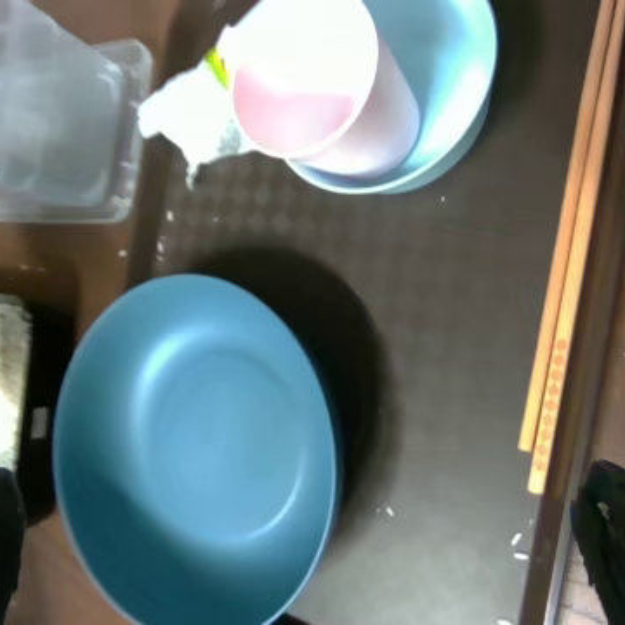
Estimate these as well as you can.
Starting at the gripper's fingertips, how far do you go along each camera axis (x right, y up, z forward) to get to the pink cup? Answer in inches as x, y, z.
(0.6, 5.1, 6.1)
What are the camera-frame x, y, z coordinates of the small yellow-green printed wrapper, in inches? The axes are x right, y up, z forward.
(-1.8, 5.9, 13.5)
